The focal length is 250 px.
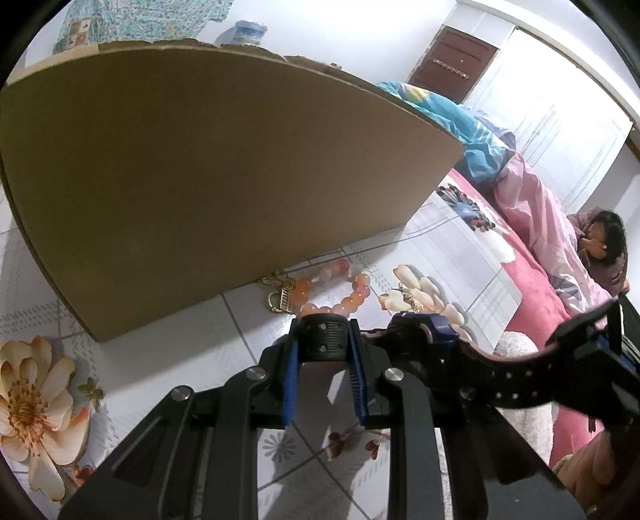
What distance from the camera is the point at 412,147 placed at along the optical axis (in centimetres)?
12.0

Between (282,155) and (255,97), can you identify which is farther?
(282,155)

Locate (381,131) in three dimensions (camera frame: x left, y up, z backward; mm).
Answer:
(-26, 60, -92)

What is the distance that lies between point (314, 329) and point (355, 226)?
0.299 ft

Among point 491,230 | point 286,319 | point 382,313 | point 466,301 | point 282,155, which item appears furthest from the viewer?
point 491,230

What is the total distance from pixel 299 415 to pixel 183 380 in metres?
0.057

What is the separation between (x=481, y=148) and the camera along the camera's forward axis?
1.832 feet

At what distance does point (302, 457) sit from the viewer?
8.9 cm

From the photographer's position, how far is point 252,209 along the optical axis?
0.087 metres

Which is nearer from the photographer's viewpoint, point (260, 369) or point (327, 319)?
point (260, 369)

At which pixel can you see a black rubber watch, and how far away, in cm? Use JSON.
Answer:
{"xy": [416, 340], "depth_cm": 10.4}

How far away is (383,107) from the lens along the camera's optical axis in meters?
0.078

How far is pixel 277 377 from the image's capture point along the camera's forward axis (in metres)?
0.078

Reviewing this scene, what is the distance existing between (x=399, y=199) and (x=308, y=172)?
115 millimetres

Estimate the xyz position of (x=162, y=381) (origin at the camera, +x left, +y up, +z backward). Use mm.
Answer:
(71, -50, -85)

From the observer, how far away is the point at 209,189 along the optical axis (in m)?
0.066

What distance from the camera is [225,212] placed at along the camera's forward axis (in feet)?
0.258

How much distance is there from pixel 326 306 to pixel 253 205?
0.078 meters

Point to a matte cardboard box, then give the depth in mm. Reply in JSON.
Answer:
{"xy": [224, 176], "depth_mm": 66}
